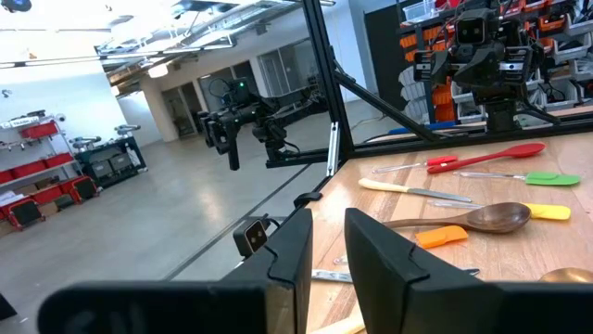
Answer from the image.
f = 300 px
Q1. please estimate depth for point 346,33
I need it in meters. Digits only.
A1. 5.03

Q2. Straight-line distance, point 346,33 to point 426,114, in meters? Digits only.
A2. 2.92

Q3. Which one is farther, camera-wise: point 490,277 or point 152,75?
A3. point 152,75

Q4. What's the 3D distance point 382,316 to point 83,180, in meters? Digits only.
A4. 6.07

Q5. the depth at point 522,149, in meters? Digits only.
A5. 0.54

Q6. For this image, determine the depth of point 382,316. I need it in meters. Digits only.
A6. 0.07

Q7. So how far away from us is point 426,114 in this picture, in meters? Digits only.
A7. 2.74

